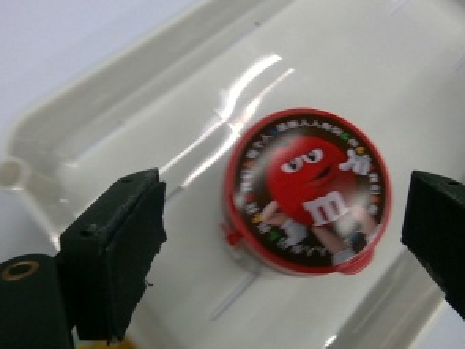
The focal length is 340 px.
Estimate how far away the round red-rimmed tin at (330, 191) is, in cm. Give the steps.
Real size ≈ 6.4 cm
Opposite edges: (226, 191), (391, 191)
Size in the image = 391 − 226 = 165 px
Distance from the camera = focal length × real size / size in the image = 340 × 6.4 / 165 = 13.2 cm
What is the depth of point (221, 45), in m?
0.231
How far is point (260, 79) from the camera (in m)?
0.228
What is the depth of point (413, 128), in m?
0.230
